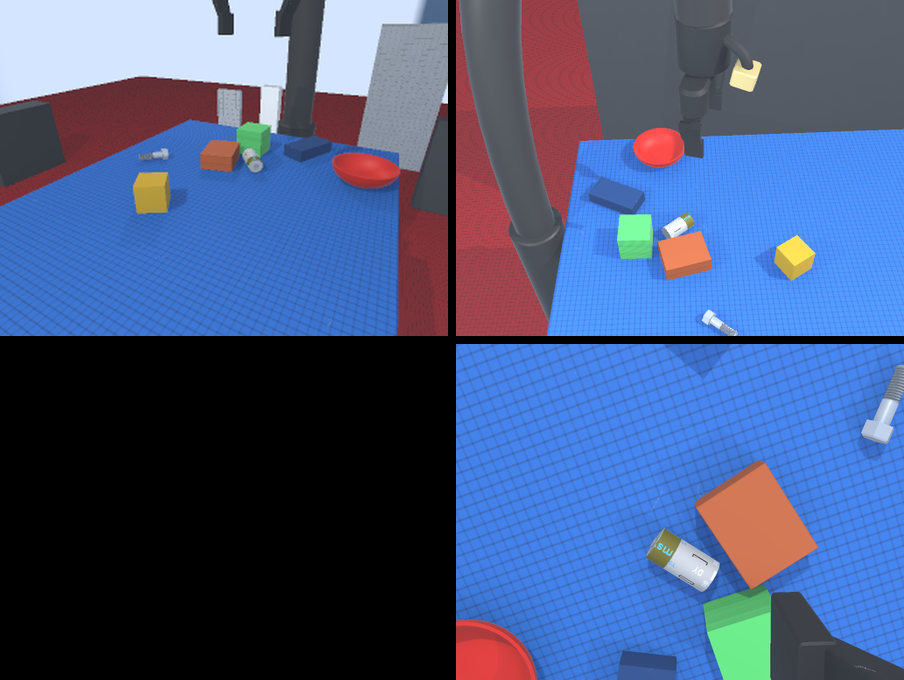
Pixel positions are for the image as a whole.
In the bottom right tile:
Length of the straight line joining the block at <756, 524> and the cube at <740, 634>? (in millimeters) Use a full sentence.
The cube at <740, 634> lies at a distance from the block at <756, 524> of about 76 millimeters.

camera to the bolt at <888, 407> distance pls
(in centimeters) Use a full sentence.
Relative to the camera, the bolt at <888, 407> sits at a depth of 30.6 centimeters.

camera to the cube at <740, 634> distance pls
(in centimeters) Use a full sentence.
The cube at <740, 634> is at a depth of 29.7 centimeters.

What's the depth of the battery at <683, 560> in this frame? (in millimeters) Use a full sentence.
Relative to the camera, the battery at <683, 560> sits at a depth of 314 millimeters.

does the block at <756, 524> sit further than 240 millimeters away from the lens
Yes

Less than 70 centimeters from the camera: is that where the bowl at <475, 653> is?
Yes

